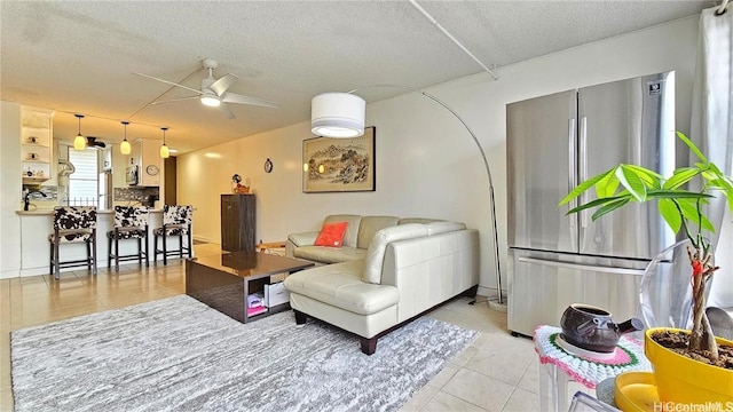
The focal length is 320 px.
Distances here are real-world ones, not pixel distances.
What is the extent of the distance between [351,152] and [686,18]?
12.3 ft

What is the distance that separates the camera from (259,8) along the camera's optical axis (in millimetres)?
2393

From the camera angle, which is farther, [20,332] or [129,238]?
[129,238]

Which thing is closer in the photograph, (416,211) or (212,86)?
(212,86)

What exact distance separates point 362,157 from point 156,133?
4876 mm

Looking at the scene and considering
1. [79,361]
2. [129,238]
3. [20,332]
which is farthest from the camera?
[129,238]

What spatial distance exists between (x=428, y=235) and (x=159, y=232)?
488 centimetres

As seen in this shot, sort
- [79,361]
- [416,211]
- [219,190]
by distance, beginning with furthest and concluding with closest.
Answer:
1. [219,190]
2. [416,211]
3. [79,361]

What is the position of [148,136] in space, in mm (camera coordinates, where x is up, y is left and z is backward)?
(1556, 4900, -7184)

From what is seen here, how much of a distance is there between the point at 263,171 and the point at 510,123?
5.25 meters

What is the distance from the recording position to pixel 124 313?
9.95 ft

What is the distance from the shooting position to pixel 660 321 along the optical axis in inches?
40.1

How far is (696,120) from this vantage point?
2244 millimetres

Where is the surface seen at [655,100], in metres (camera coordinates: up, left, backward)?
(0.67, -1.84, -2.04)

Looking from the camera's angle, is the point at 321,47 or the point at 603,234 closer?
the point at 603,234

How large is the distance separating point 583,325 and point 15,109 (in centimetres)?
695

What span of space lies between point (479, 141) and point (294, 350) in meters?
2.86

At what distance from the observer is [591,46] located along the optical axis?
296 cm

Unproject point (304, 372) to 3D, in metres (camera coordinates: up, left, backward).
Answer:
(-1.04, 0.39, -2.00)

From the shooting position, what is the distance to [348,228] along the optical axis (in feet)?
14.9

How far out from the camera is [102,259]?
529cm

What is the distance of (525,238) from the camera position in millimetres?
2518

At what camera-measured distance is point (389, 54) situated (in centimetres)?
316
